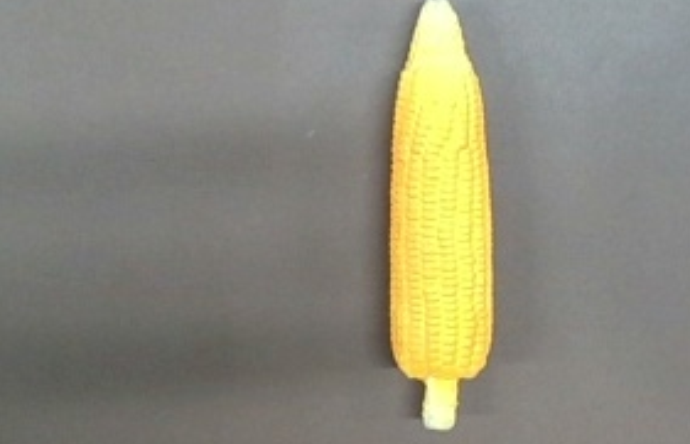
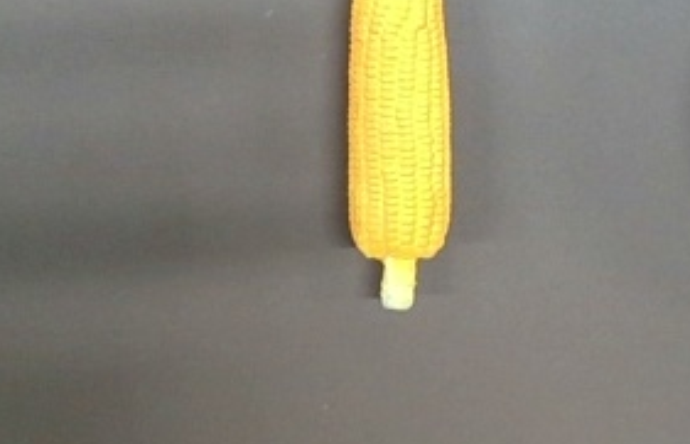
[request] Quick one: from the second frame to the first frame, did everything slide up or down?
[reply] Down.
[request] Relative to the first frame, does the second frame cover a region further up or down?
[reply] Down.
